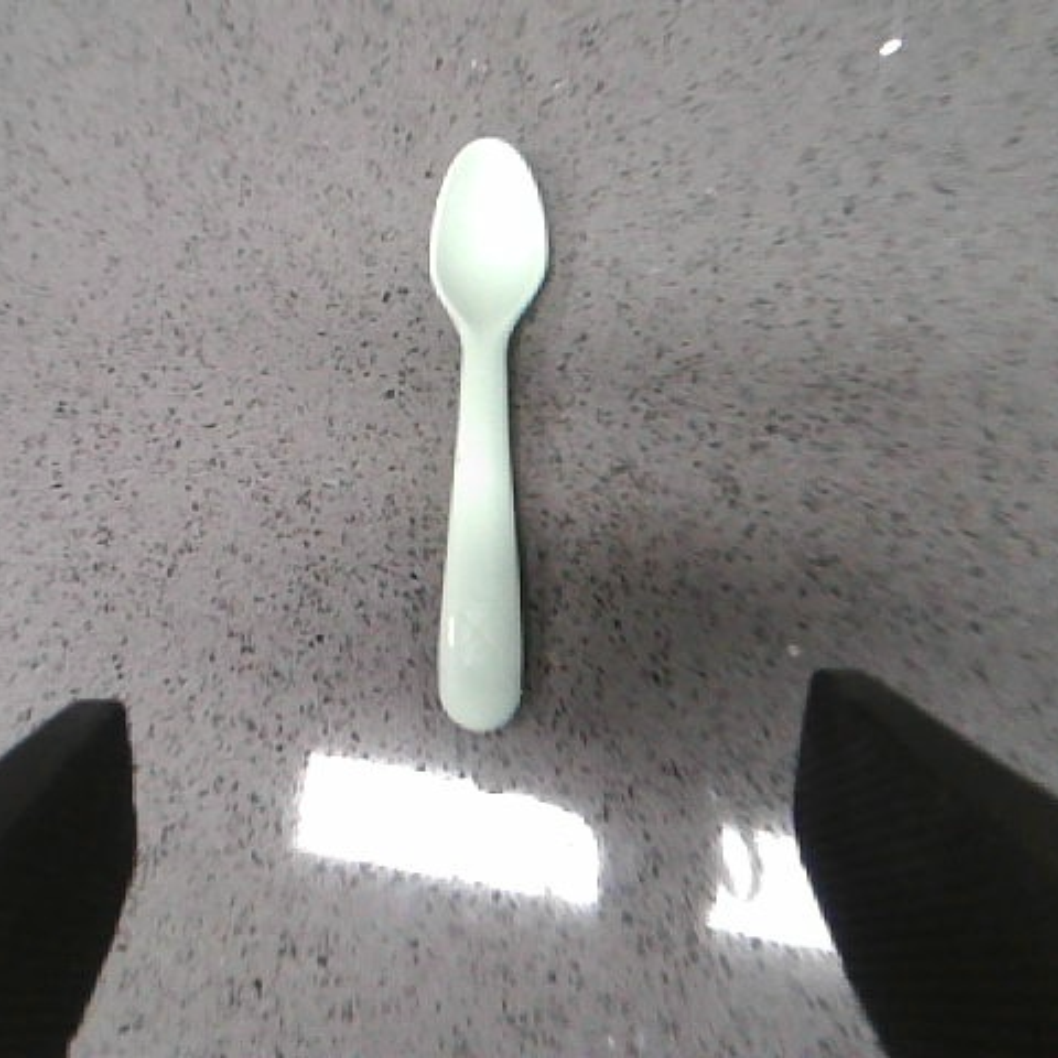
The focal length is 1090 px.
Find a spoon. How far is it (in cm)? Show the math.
Position in the image: (488, 225)
Edge pixels: (488, 139), (488, 730)
Apparent size = 730 - 139 = 591 px
True size ≈ 16.1 cm
Depth = focal length × true size / apparent size = 1090 × 16.1 / 591 = 29.7 cm
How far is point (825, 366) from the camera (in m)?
0.290
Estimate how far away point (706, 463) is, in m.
0.291
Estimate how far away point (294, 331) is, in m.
0.315
